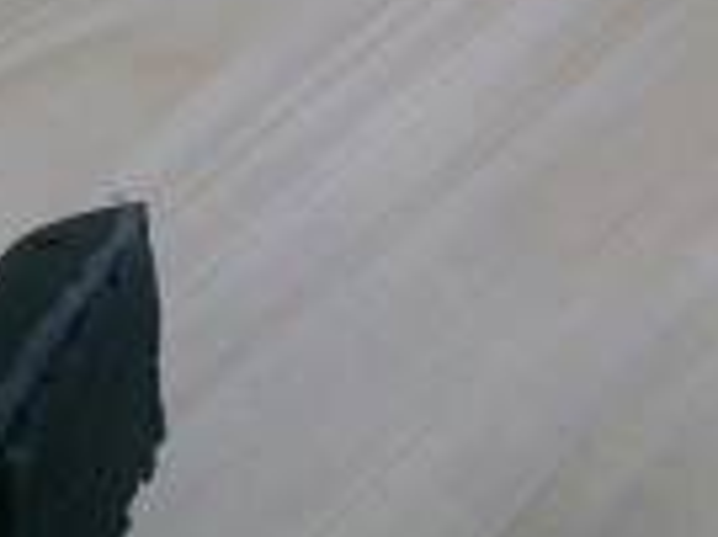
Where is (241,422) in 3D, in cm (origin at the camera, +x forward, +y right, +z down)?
(16.9, -1.7, 2.2)

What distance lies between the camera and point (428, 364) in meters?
0.176

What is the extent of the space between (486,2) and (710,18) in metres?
0.045

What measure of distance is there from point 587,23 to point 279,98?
63mm

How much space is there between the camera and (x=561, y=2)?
0.733 feet

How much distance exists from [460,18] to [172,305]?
0.082 m

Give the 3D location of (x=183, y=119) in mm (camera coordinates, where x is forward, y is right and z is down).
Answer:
(201, -30, -26)

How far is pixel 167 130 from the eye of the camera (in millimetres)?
199

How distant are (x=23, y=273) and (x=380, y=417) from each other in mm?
90

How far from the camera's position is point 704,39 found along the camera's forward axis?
22.0cm

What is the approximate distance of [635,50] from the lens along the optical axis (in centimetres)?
21.7

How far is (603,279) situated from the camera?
0.187m

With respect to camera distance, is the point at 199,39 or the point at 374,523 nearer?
the point at 374,523

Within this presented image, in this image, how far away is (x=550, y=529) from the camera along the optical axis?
0.532ft

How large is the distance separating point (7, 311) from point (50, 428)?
0.012 meters

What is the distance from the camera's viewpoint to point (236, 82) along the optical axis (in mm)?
207

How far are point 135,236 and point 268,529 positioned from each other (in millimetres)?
75

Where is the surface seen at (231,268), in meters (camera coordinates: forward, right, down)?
(0.184, -0.020, 0.000)

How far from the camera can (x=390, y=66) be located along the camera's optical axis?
21.1 centimetres
